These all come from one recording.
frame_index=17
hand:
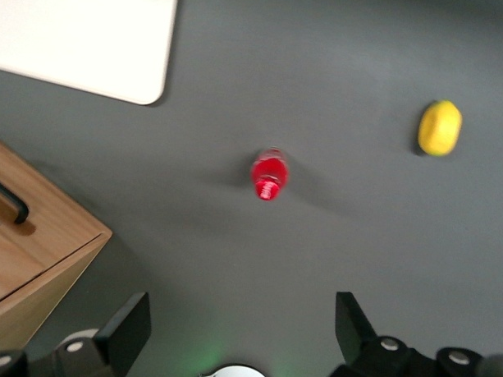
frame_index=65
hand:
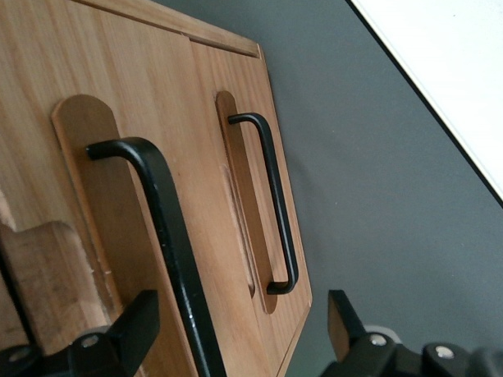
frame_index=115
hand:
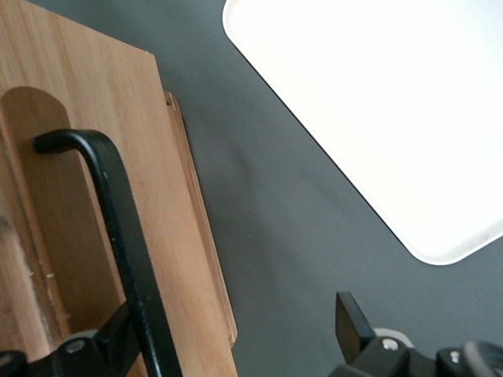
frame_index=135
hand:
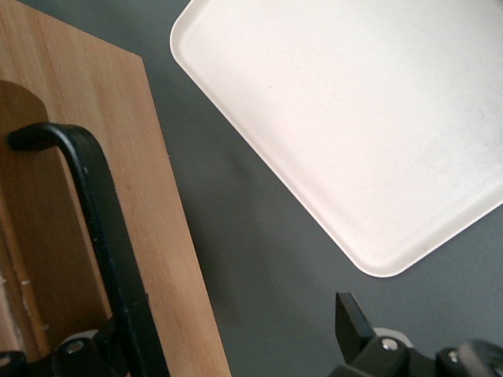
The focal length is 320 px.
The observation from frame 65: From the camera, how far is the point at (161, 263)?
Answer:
0.170 m.
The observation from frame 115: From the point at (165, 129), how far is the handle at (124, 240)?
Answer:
0.138 m.
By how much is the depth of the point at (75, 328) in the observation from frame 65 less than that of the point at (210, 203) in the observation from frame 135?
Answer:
0.275 m.
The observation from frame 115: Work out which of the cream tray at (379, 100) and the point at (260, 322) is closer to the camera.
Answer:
The cream tray at (379, 100).
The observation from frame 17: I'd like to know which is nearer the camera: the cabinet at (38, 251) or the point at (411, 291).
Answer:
The cabinet at (38, 251).
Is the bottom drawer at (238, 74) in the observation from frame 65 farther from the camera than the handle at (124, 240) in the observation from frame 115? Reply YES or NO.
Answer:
YES.
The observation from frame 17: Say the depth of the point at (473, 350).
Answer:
0.626 m.
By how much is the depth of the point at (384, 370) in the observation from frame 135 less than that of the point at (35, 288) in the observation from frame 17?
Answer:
0.350 m.
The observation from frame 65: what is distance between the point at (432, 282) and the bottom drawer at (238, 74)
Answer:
0.328 m.
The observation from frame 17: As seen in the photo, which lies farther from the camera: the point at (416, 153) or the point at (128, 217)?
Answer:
The point at (128, 217).
